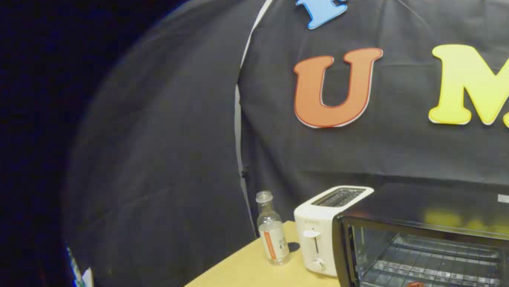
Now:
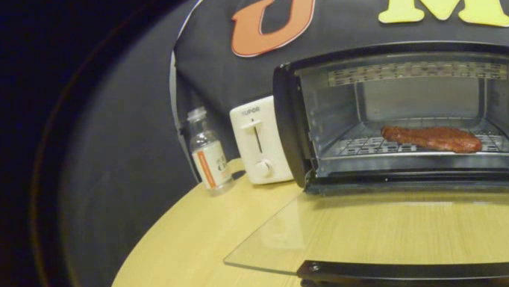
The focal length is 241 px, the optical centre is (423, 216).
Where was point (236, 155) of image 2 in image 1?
[292, 215]
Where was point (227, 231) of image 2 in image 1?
out of view
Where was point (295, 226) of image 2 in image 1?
out of view
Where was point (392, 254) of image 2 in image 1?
out of view
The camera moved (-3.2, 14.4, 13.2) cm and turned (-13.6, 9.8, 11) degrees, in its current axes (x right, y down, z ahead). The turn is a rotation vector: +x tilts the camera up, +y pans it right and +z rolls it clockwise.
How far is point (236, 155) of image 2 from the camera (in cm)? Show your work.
Match in image 1: (292, 215)
Lens distortion: too large to triangulate
Depth ≈ 54.5 cm
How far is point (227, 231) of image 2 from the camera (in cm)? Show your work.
Match in image 1: out of view, so can't triangulate
Depth ≈ 23.9 cm
